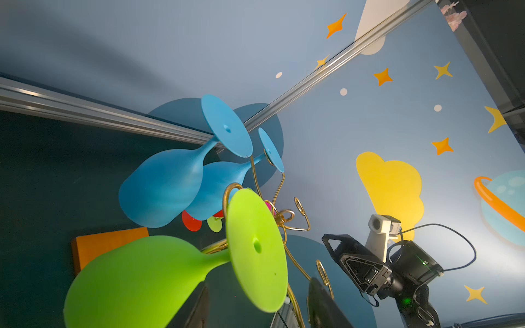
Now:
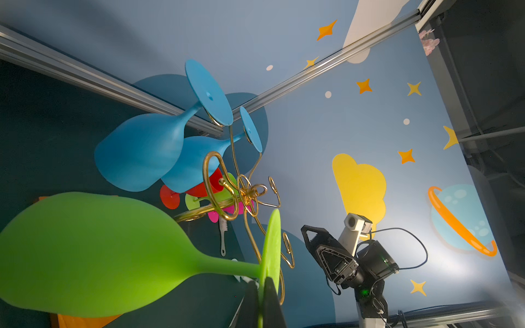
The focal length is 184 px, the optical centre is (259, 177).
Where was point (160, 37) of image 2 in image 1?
[168, 66]
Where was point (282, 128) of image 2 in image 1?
[297, 133]
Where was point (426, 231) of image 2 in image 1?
[477, 228]
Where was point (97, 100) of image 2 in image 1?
[116, 135]
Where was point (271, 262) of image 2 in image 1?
moved
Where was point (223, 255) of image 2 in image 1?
hidden
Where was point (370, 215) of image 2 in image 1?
[402, 215]
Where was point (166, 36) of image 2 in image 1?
[173, 63]
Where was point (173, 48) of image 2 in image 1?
[181, 73]
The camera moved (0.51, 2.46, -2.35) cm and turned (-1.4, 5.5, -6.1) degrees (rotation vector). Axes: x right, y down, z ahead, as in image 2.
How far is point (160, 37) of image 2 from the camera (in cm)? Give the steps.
In image 1: (168, 66)
Lens distortion: small, but non-square pixels can throw off triangulation
Depth by eye ≈ 37.7 cm
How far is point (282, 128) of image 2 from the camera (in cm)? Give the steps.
In image 1: (297, 133)
Lens distortion: small
With the camera's turn undone = (297, 133) rotated by (1.4, -5.5, 6.1) degrees = (284, 132)
Parallax in y = 132 - 128 = 4 px, too small to triangulate
Depth by eye ≈ 81.2 cm
